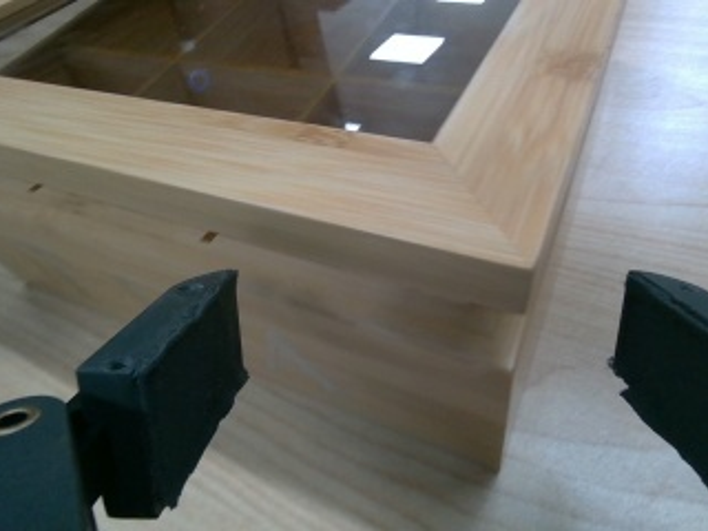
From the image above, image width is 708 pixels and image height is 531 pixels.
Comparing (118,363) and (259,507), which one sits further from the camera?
(259,507)

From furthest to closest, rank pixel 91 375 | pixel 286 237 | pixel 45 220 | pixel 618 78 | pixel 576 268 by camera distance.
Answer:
1. pixel 618 78
2. pixel 576 268
3. pixel 45 220
4. pixel 286 237
5. pixel 91 375

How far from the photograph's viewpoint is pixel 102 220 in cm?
14.1

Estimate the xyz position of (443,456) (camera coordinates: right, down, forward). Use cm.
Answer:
(2.9, 6.1, 15.0)

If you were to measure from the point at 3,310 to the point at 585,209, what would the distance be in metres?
0.267

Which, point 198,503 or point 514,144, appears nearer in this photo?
point 514,144

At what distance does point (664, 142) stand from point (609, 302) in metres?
0.093

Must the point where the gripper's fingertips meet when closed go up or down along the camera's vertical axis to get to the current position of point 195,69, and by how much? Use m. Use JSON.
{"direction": "up", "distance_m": 0.082}

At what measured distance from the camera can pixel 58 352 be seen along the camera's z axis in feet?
0.695

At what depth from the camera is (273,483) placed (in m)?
0.158

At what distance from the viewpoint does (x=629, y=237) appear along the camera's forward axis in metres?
0.183

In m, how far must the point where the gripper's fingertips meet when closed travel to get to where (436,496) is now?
0.072

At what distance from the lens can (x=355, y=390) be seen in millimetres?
148

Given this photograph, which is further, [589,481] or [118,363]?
[589,481]

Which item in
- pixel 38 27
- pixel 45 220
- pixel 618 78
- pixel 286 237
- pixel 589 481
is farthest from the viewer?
pixel 618 78

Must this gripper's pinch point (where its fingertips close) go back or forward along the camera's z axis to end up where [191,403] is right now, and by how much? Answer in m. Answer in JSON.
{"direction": "back", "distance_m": 0.036}

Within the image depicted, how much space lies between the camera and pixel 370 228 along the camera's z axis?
8.6 cm

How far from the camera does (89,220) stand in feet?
0.476

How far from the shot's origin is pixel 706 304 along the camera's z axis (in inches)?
2.91

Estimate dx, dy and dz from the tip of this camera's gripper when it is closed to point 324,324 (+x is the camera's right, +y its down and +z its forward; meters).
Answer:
(-0.025, 0.009, 0.016)

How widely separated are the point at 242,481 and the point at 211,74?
0.147 meters

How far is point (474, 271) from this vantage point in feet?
0.264

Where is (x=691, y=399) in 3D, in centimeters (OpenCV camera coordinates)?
(5.4, 2.2, 7.3)

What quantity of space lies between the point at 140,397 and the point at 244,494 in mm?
110

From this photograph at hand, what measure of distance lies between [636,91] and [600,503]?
19.8 cm

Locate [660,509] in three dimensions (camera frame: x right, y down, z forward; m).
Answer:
(0.086, 0.069, 0.129)

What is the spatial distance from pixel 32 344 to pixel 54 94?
0.452ft
